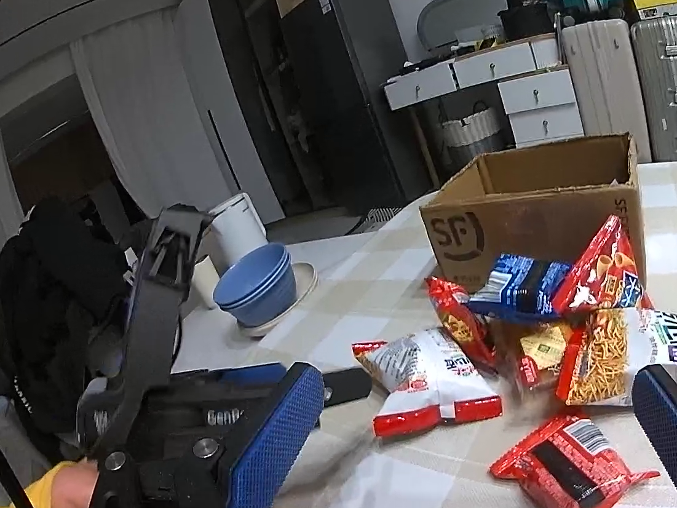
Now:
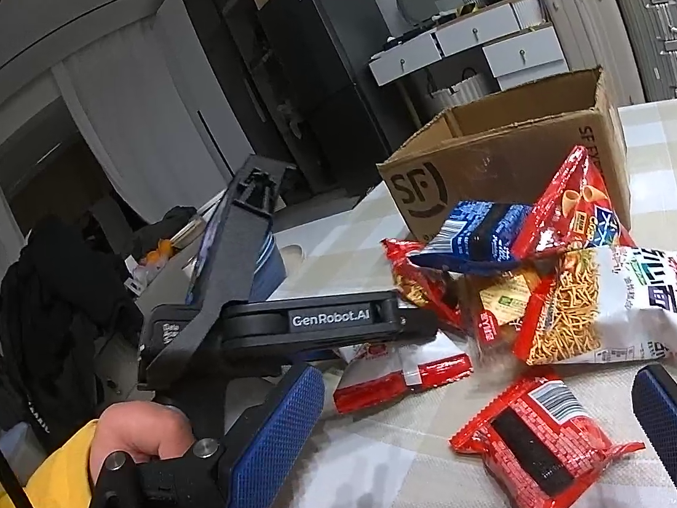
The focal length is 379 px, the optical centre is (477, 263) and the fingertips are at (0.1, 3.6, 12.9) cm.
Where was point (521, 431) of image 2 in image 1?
[560, 460]
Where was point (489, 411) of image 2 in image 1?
[528, 442]
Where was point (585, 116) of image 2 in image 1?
[622, 190]
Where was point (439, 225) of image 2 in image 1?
[482, 273]
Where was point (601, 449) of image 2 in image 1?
[628, 475]
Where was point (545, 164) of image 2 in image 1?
[578, 227]
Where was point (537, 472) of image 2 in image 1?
[577, 493]
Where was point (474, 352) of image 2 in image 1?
[505, 390]
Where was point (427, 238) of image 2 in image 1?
[459, 279]
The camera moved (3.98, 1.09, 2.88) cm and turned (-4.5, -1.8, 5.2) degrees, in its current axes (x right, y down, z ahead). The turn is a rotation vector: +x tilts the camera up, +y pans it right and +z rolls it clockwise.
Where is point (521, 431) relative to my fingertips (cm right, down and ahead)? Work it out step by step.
In image 1: (560, 460)
Lens distortion: too large to triangulate
Depth by eye ≈ 16.0 cm
Right of the camera ≈ 2.0 cm
Down from the camera ≈ 7.6 cm
From the fingertips = (right, down, depth) - fingertips = (2.0, 7.6, 16.0) - (0.1, 3.6, 12.9) = (1.9, 4.0, 3.1) cm
If I closed now, would that point be between the fingertips? no
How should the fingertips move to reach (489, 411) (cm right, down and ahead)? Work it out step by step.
In image 1: (528, 442)
Lens distortion: too large to triangulate
Depth by eye ≈ 18.7 cm
Right of the camera ≈ 0.6 cm
Down from the camera ≈ 7.7 cm
From the fingertips = (right, down, depth) - fingertips = (0.6, 7.7, 18.7) - (0.1, 3.6, 12.9) = (0.5, 4.1, 5.8) cm
If I closed now, would that point be between the fingertips? no
